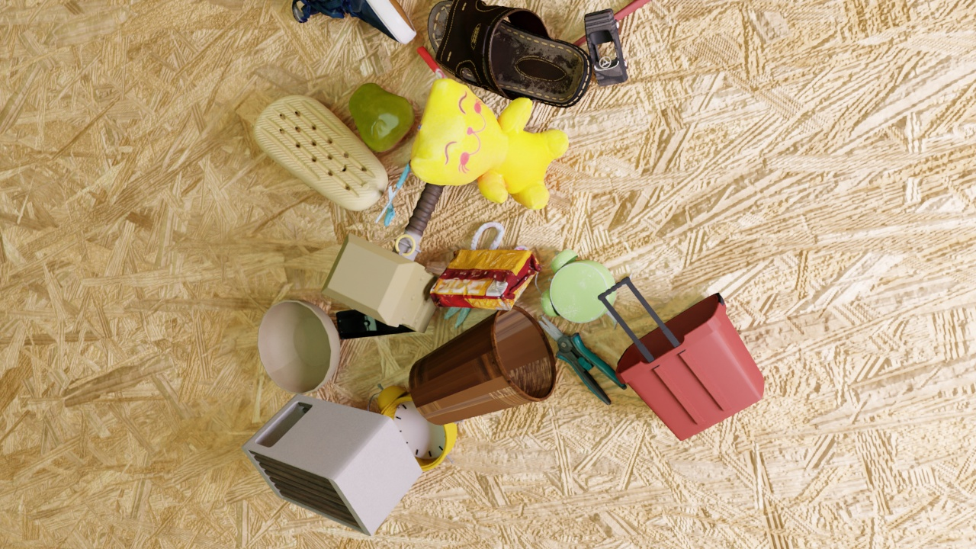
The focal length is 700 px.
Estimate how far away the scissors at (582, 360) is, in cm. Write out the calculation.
Edges: (541, 317), (610, 403)
Actual span across the view ≈ 14.8 cm
Span in pixels = √((610 − 541)² + (403 − 317)²) = 110 px
Distance = focal length × actual span / span in pixels = 700 × 14.8 / 110 = 94.2 cm
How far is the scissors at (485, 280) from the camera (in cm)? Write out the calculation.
Edges: (526, 247), (455, 326)
Actual span across the view ≈ 15.1 cm
Span in pixels = √((526 − 455)² + (326 − 247)²) = 106 px
Distance = focal length × actual span / span in pixels = 700 × 15.1 / 106 = 99.7 cm
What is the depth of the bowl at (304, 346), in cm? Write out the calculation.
Edges: (298, 300), (298, 394)
Actual span across the view ≈ 15.0 cm
Span in pixels = 394 − 300 = 94 px
Distance = focal length × actual span / span in pixels = 700 × 15.0 / 94 = 111.7 cm
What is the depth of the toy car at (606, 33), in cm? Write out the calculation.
Edges: (597, 11), (612, 84)
Actual span across the view ≈ 9.2 cm
Span in pixels = √((612 − 597)² + (84 − 11)²) = 75 px
Distance = focal length × actual span / span in pixels = 700 × 9.2 / 75 = 85.9 cm
